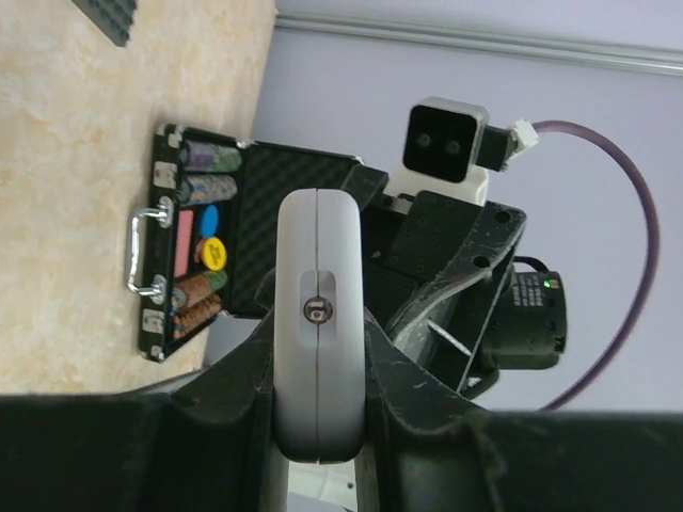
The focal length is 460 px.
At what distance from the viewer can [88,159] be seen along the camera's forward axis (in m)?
0.43

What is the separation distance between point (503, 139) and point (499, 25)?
747 mm

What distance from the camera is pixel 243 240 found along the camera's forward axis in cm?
77.4

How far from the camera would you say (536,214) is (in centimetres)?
88.3

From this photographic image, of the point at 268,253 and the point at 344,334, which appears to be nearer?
the point at 344,334

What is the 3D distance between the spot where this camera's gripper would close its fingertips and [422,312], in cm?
5.2

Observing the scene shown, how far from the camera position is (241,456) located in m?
0.06

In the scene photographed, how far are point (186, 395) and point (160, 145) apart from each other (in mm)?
510

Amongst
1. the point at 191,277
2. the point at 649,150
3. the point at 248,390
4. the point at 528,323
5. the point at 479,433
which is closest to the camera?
the point at 479,433

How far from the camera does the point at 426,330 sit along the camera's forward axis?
0.665ft

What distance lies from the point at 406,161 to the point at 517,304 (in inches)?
4.54

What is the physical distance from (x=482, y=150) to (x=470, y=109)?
2.5 centimetres

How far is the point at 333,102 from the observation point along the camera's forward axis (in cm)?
93.6

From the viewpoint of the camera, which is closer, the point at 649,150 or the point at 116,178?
the point at 116,178

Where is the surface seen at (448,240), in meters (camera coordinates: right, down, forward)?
(0.057, -0.008, 0.250)

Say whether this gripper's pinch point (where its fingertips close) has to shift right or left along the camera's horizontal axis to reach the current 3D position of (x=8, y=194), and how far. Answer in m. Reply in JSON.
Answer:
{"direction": "left", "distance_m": 0.250}

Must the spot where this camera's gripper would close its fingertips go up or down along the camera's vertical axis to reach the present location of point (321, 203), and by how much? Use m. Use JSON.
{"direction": "up", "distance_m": 0.031}

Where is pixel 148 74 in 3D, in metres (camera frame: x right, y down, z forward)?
(-0.215, -0.203, 0.502)

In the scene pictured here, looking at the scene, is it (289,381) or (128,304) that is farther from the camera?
(128,304)

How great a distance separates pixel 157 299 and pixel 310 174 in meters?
0.34

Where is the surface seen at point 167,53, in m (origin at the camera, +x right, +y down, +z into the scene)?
(-0.206, -0.238, 0.532)

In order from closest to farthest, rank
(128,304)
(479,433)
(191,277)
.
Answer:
1. (479,433)
2. (128,304)
3. (191,277)

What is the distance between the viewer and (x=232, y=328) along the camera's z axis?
0.91m

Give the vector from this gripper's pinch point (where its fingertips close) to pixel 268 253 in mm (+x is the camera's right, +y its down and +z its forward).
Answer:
(-119, -24, 639)

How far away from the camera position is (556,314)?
29.4 centimetres

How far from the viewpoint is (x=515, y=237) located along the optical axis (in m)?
0.23

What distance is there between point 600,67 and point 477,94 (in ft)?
0.78
